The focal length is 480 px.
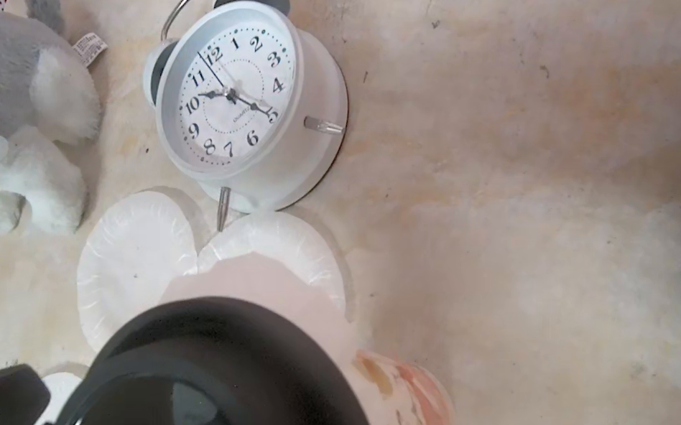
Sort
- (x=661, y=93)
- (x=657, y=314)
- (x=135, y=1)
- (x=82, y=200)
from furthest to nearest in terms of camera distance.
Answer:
1. (x=135, y=1)
2. (x=82, y=200)
3. (x=661, y=93)
4. (x=657, y=314)

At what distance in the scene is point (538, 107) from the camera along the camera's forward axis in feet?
0.88

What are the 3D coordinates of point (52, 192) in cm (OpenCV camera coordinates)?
(-22.0, -1.4, 34.8)

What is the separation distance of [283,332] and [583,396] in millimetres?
188

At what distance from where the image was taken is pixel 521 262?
0.828 feet

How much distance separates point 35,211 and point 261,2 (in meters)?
0.23

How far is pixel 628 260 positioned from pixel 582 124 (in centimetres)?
6.6

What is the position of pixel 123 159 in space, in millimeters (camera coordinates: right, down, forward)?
(-173, -38, 371)

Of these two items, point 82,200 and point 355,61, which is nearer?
point 355,61

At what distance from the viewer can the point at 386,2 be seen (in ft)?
1.03

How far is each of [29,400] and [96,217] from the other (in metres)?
0.25

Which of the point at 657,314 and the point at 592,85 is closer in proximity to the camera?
the point at 657,314

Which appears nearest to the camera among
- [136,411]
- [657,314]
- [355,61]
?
[136,411]

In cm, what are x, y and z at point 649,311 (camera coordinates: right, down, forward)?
(13.6, 4.2, 22.9)

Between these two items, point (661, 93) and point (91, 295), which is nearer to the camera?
point (661, 93)

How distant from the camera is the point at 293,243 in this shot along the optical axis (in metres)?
0.29

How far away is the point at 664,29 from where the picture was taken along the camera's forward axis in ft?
0.84

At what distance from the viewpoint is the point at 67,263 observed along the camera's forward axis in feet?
1.21

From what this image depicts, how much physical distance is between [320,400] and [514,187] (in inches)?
7.80

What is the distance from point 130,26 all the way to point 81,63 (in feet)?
0.16

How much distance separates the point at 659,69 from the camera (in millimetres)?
251

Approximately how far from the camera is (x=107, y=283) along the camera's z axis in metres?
0.35

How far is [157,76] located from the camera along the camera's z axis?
304 millimetres
